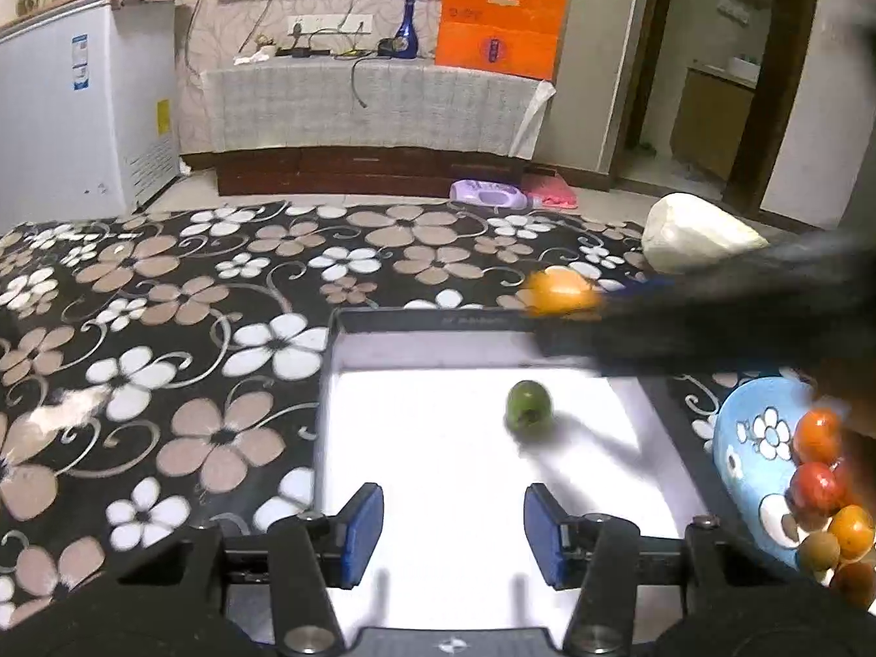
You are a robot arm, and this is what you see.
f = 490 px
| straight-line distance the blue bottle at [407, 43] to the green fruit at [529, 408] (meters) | 1.83 |
